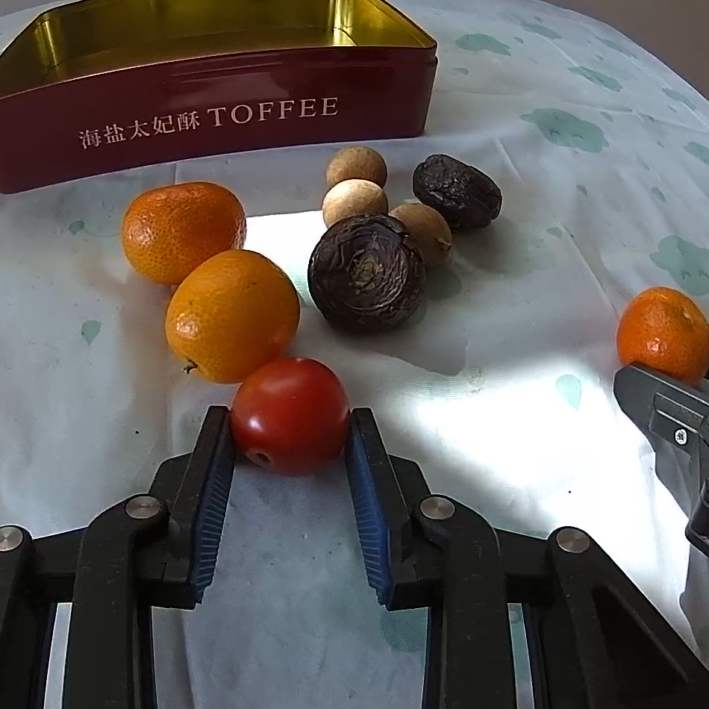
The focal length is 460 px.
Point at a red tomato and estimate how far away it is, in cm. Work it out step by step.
Location: (291, 413)
Opposite edges: (231, 416), (348, 416)
Span in the image = 348 − 231 = 117 px
True span ≈ 2.9 cm
Distance from the camera = focal length × true span ÷ span in the image = 460 × 2.9 ÷ 117 = 11.4 cm
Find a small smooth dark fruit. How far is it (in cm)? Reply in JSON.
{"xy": [465, 194], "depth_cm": 16.0}
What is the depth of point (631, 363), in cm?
12.8
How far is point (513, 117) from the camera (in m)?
0.25
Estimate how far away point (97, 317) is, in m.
0.15
